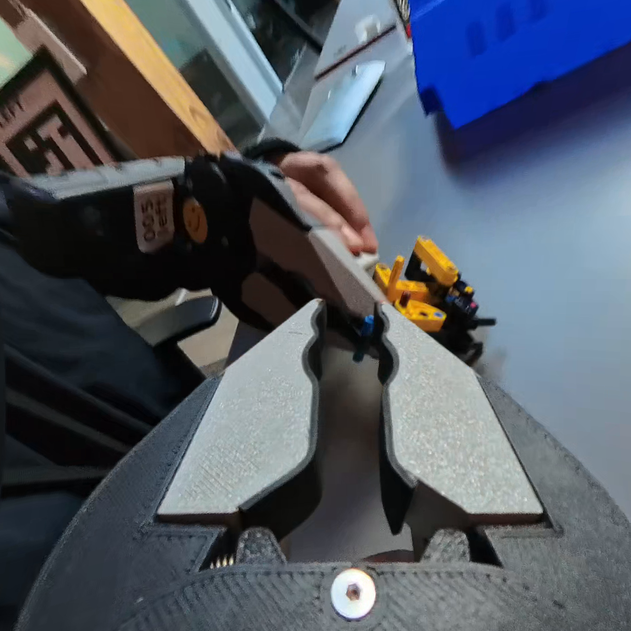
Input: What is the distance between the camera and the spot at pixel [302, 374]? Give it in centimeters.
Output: around 9.5 cm
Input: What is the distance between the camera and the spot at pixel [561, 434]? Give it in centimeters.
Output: around 14.5 cm
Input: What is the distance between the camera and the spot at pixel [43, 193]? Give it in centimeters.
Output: around 17.3 cm
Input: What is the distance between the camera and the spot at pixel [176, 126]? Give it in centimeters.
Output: around 100.9 cm
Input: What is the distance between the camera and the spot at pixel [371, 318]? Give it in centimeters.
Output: around 16.2 cm
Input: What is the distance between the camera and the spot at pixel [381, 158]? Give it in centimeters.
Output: around 42.0 cm
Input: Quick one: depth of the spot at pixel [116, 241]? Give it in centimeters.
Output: around 21.0 cm
